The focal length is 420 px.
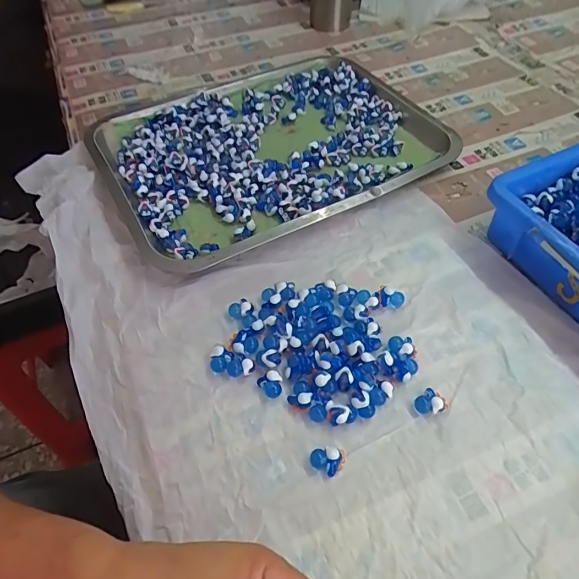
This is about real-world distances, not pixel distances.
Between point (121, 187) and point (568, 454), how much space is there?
438 millimetres

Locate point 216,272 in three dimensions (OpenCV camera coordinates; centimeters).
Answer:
(-6.3, -1.5, 36.4)

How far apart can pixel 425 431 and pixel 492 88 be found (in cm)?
46.5

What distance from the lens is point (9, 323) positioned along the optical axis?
595 mm

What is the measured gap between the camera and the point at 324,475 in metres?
0.27

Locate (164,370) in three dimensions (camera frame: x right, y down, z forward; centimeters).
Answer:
(-9.3, 6.0, 31.3)

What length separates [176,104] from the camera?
499mm

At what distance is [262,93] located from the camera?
1.726 ft

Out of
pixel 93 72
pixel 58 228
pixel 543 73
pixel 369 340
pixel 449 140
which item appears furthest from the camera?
pixel 93 72

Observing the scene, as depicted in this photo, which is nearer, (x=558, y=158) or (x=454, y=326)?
(x=454, y=326)

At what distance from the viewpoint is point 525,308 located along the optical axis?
1.126 feet

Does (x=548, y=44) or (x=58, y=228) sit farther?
(x=548, y=44)

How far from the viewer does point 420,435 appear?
28.5cm

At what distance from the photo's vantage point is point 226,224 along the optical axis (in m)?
0.40

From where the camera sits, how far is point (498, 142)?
478mm

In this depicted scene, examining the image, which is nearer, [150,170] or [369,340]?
[369,340]

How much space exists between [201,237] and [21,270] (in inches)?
19.48

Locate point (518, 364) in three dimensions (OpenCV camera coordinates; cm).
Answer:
(17.0, 5.6, 31.1)

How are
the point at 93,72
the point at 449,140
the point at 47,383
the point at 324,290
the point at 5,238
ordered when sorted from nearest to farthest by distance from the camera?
1. the point at 324,290
2. the point at 449,140
3. the point at 93,72
4. the point at 5,238
5. the point at 47,383

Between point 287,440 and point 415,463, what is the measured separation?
8.5cm

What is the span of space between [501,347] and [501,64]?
0.45 metres

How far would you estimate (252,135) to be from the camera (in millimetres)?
480

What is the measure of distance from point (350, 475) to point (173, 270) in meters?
0.21
